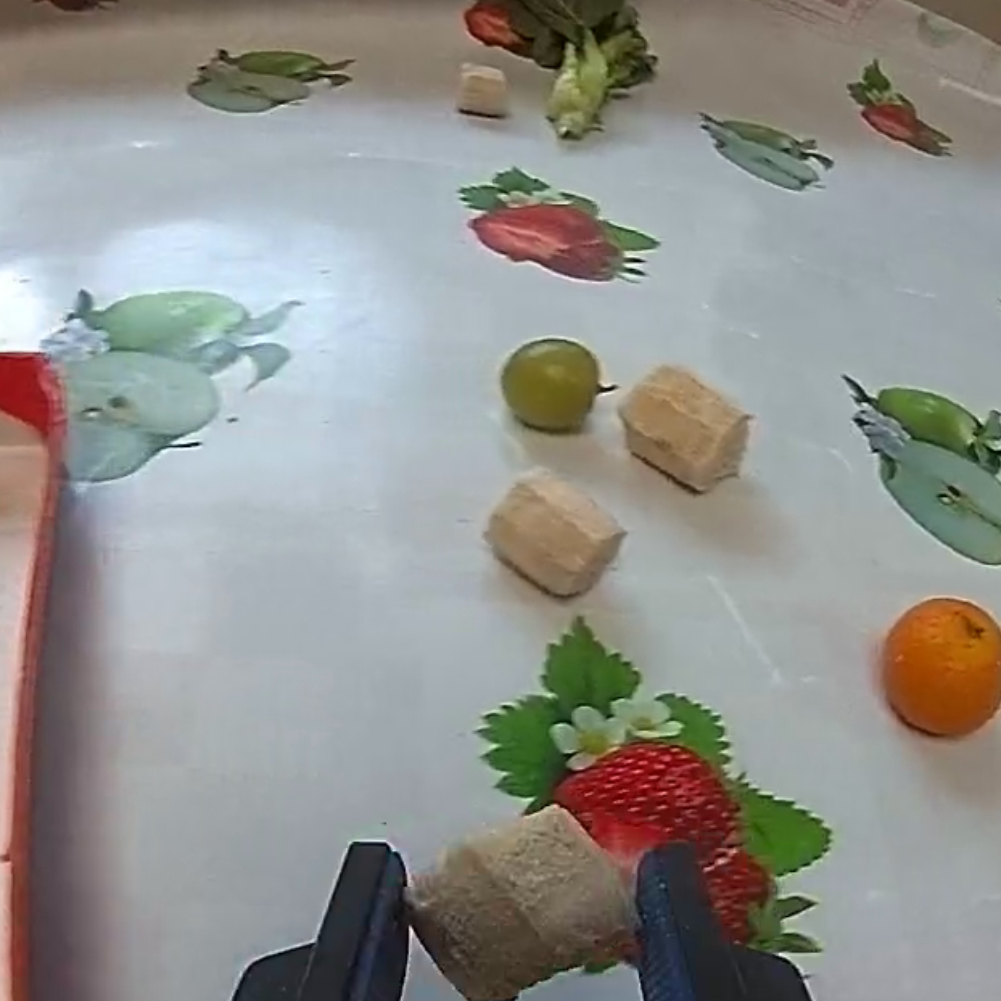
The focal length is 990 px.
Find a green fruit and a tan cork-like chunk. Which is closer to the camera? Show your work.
Green fruit: at (552, 383), depth ≈ 26.8 cm
Tan cork-like chunk: at (515, 906), depth ≈ 11.3 cm
Compare the depths: 11.3 < 26.8
Answer: tan cork-like chunk
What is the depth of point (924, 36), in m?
0.567
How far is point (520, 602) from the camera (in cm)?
24.0
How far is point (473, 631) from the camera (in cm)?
23.2
